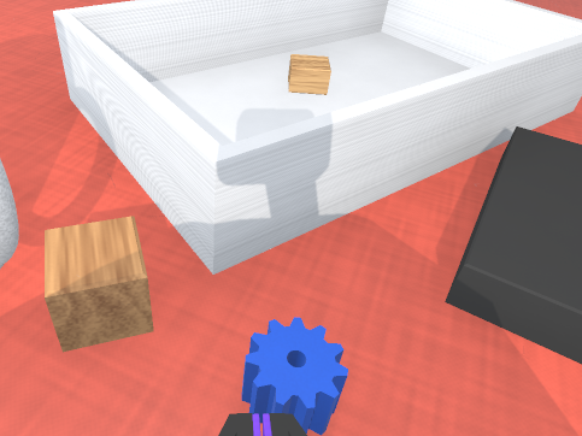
Q1. How far does the block at (309, 74) sit from the gear at (292, 381)? (in cm) Roughly is fine.
A1. 22 cm

Q2. Identify the one closer to the camera: the block at (309, 74) or the cube at (97, 283).
A2. the cube

Q3. Compared with the bin at (327, 154), is the gear at (292, 381) closer to the camera? True or false?
A3. true

Q4. Does the surface at (377, 269) lie farther from the camera than the surface at (364, 367)? True or false?
A4. true

Q5. Find the distance between the surface at (100, 45) and the camera. (in cm) Roughly is fine.
A5. 21 cm

Q6. More than 7 cm between the camera and the surface at (86, 247)? True or false?
A6. true

Q7. Find the distance between the bin at (327, 154) and the surface at (491, 292). (in cm) Roughly is fine.
A7. 8 cm

